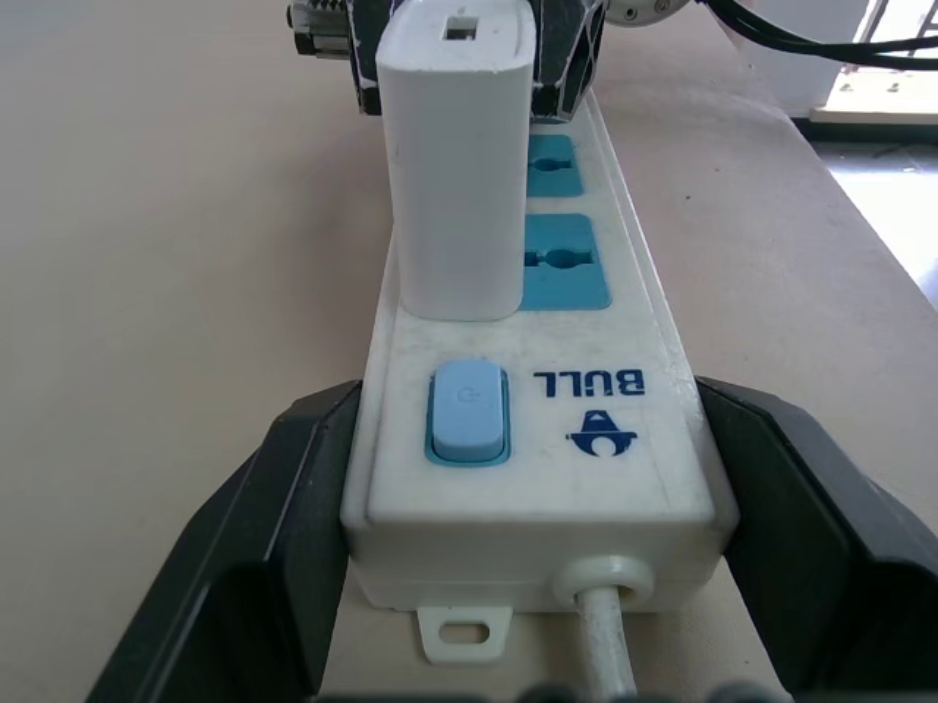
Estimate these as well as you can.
<question>A person stands opposite the camera, facing it. Is 'reach right from the blue rocker switch' the right advice for getting the power strip?</question>
<answer>no</answer>
<question>On which side should I place a label so it stays clear of the power strip, right or left?</question>
<answer>left</answer>
<question>A curtain is lowered over the photo from its top edge. Which of the blue rocker switch or the white charger gets covered first?</question>
<answer>the white charger</answer>
